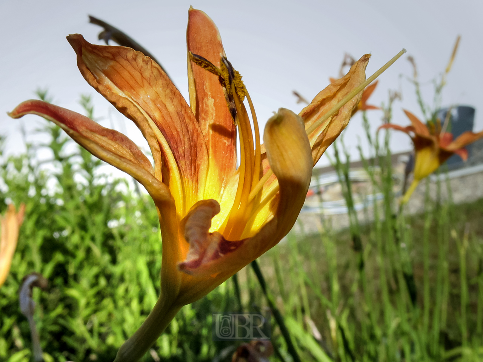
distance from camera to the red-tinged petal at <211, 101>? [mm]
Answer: The camera is 160 mm from the red-tinged petal at <211, 101>.
